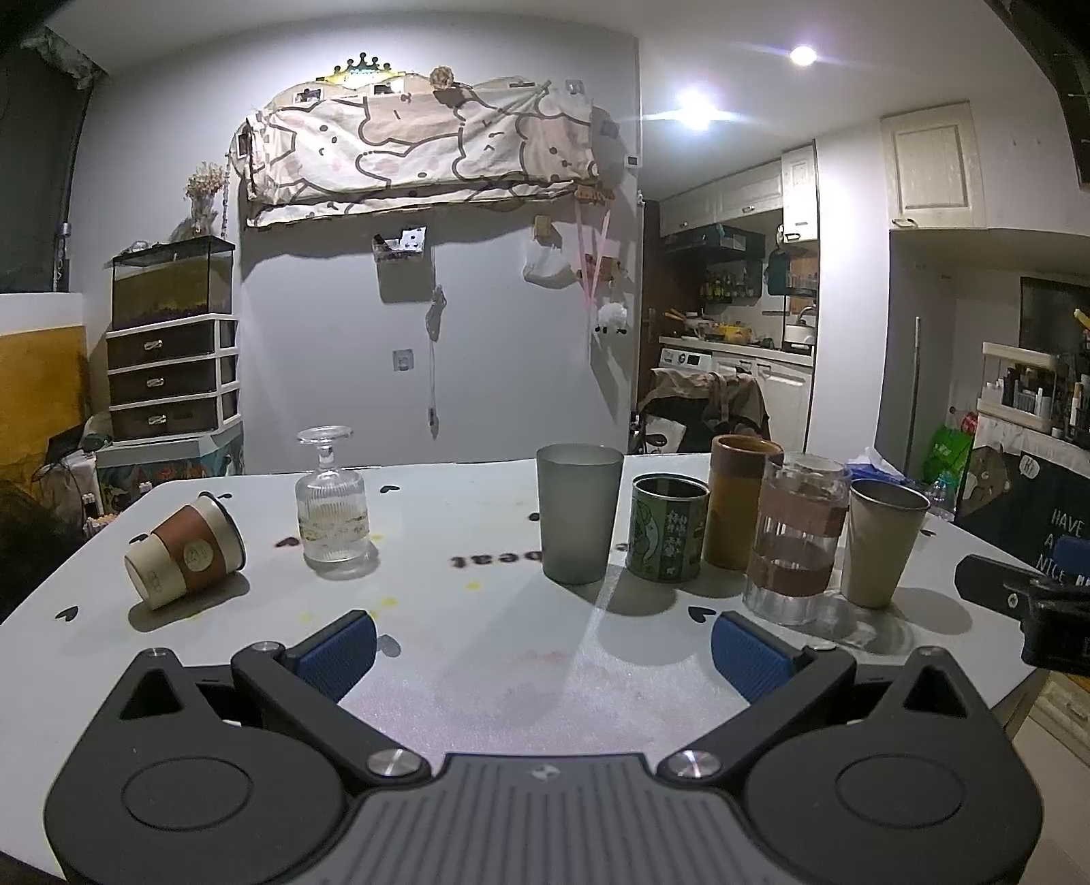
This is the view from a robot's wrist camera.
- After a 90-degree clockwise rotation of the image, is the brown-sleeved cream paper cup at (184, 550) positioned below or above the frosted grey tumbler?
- Above
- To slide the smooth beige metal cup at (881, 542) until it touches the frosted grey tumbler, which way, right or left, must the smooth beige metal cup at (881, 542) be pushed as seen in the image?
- Left
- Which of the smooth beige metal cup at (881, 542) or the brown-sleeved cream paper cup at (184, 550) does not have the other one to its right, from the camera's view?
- The smooth beige metal cup
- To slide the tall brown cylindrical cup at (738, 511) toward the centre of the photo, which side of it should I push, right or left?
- Right
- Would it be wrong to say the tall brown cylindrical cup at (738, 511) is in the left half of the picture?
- Yes
